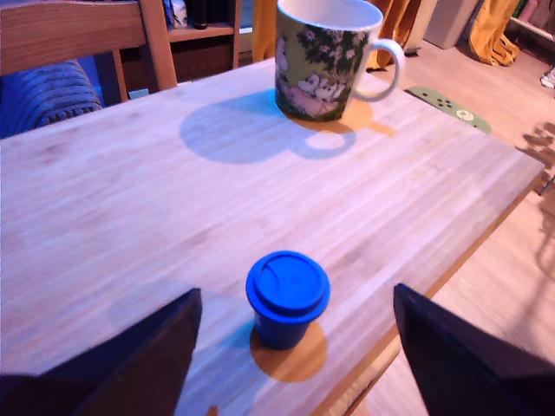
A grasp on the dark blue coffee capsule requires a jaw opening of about 35 mm.
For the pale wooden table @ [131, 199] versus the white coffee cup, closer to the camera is the pale wooden table.
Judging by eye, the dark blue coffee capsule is 162 mm from the camera.
